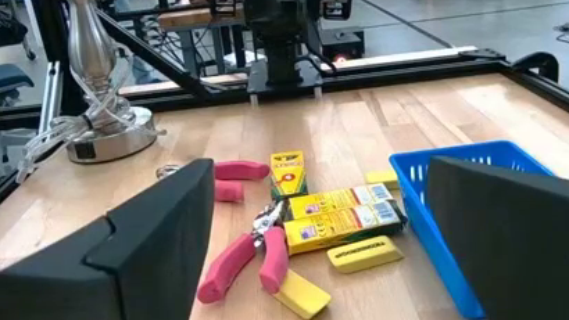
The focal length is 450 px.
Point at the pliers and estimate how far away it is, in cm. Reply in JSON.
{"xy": [265, 234], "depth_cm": 38.6}
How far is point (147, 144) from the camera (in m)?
0.640
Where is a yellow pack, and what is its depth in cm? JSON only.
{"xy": [308, 205], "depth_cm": 43.2}
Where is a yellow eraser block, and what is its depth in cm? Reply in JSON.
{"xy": [303, 297], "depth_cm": 32.5}
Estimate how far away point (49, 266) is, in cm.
6.0
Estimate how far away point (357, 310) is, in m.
0.320
